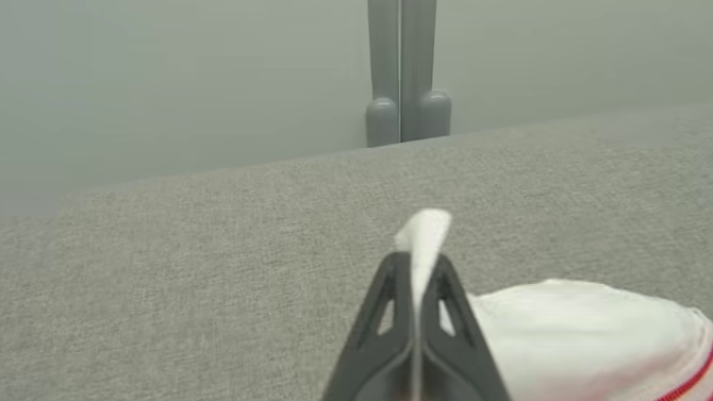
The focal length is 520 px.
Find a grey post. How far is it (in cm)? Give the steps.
Position in the image: (412, 4)
Edge pixels: (367, 11), (435, 9)
Apparent span = √((435 - 367)² + (11 - 9)²) = 68 px
True span ≈ 7.3 cm
Distance from the camera = focal length · true span / apparent span = 520 · 7.3 / 68 = 55.8 cm
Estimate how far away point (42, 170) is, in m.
0.560
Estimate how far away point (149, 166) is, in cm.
58.9
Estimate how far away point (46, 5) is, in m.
0.458
